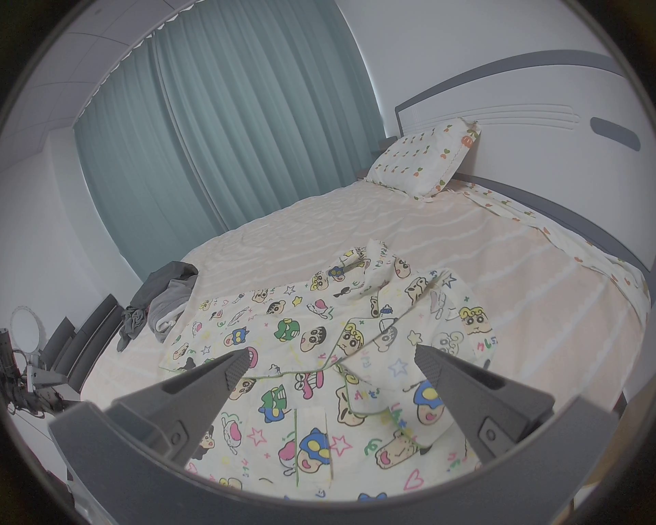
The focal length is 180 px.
- Tell me the distance from the viewpoint to the spot at x=278, y=213. Give it in millimetres. Just the number.
= 1164
- From where this photo was taken, how far away is the spot at x=409, y=366? Give it in millimetres. Just the number.
= 178
- What's the camera depth reading for the spot at x=358, y=118? Give it in millimetres. Just the number.
= 1234
- I wonder if the spot at x=233, y=260 is further away from the camera than the spot at x=211, y=174.
= no
